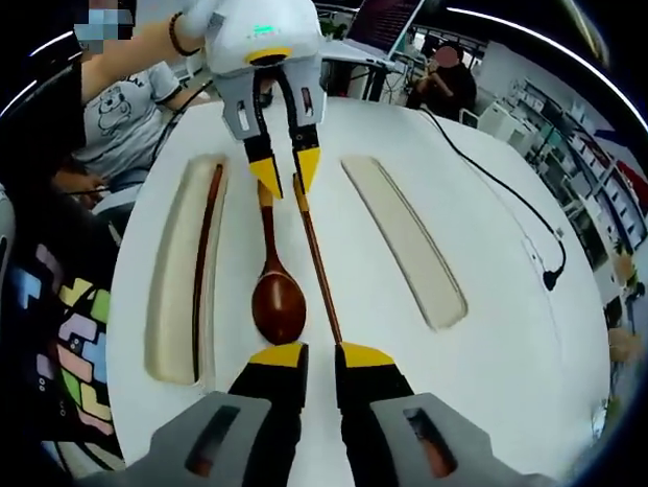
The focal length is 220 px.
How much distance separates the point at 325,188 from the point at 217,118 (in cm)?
26.9

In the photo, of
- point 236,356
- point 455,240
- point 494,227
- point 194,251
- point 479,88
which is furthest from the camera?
point 479,88

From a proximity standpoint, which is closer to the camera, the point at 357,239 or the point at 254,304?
the point at 254,304

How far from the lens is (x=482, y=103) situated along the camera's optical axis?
1422 mm

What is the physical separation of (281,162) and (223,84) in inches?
5.58

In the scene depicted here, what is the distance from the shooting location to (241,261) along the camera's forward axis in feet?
0.587

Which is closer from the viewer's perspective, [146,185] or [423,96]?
[146,185]

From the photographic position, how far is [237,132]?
0.507 feet

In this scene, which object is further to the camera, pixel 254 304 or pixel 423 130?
pixel 423 130

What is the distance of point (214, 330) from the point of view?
14.3 cm

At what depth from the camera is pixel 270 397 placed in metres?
0.064

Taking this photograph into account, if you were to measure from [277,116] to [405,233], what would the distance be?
29.7cm

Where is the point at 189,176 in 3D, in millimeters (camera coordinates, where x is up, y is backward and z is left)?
(83, -225, 165)

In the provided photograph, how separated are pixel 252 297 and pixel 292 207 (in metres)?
0.101

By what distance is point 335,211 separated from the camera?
0.744 feet

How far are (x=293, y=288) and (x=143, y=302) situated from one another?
138 mm

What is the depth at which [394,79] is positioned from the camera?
139.8 cm

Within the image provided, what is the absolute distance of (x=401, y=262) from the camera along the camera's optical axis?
203mm

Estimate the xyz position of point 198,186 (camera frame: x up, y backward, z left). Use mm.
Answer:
(65, -218, 143)

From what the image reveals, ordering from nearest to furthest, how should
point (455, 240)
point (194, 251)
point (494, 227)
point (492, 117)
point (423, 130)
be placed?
point (194, 251), point (455, 240), point (494, 227), point (423, 130), point (492, 117)

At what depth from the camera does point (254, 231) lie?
0.650 ft

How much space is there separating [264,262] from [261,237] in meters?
0.026

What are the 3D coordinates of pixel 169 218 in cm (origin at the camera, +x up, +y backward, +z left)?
(2.6, -19.0, 16.2)
